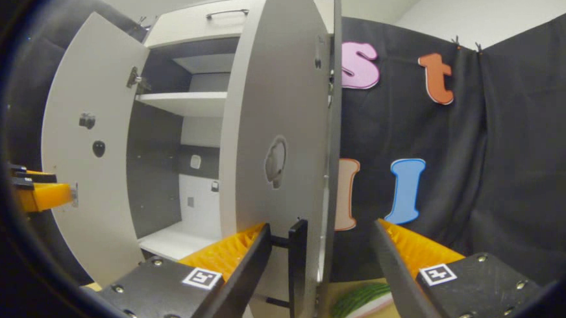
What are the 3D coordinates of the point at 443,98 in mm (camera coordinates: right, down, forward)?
(657, -271, 637)

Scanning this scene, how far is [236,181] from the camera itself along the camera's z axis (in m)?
0.135

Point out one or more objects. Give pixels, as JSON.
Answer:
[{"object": "green-striped slice", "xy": [362, 302]}]

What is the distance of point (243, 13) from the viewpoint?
364mm

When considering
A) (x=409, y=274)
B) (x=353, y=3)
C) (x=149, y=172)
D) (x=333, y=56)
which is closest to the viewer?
(x=409, y=274)

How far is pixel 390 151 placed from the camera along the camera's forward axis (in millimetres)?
733

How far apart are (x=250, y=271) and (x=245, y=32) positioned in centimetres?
18.7

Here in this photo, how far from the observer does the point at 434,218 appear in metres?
0.758

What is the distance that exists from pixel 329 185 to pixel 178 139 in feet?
1.787

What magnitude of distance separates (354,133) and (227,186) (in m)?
0.686

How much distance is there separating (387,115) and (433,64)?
1.151 feet

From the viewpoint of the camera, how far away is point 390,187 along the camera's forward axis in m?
0.772

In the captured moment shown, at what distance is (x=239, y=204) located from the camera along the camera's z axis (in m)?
0.137

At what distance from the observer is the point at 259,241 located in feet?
0.431

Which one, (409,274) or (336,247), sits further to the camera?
(336,247)

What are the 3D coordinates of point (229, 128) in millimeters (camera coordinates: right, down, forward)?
(-36, -22, 135)

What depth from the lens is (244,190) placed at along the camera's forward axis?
14.4cm

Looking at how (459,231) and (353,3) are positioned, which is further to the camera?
(353,3)
